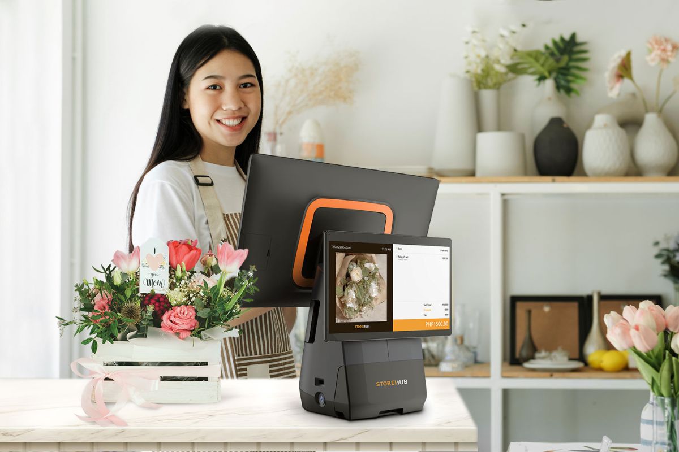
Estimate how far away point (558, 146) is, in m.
2.949
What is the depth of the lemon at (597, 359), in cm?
289.8
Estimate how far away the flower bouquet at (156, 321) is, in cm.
112.5
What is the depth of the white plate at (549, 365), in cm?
288.3
